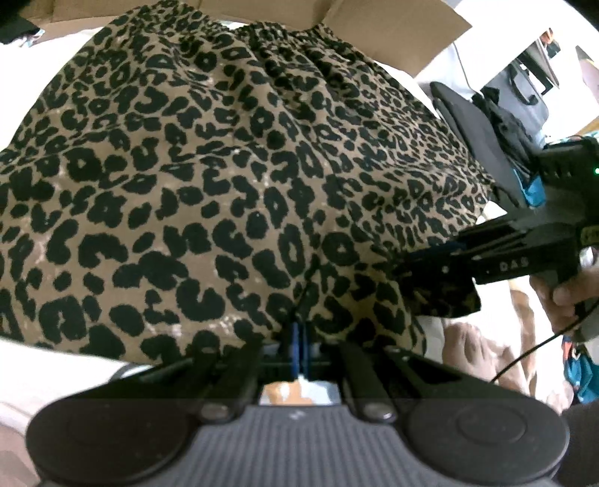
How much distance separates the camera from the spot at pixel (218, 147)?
Looking through the camera, the spot at pixel (218, 147) is about 18.5 cm away.

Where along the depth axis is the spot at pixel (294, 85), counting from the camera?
Looking through the camera, the spot at pixel (294, 85) is about 23.8 cm away.

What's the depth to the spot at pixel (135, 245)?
Relative to the camera, the spot at pixel (135, 245) sits at a depth of 14.1 cm.

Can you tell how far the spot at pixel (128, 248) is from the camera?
In this image, the depth of the spot at pixel (128, 248) is roughly 13.8 cm.

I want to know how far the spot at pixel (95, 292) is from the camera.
The estimated depth of the spot at pixel (95, 292) from the camera is 12.6 cm.

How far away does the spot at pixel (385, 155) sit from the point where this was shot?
The photo places the spot at pixel (385, 155) at a depth of 26.8 cm.

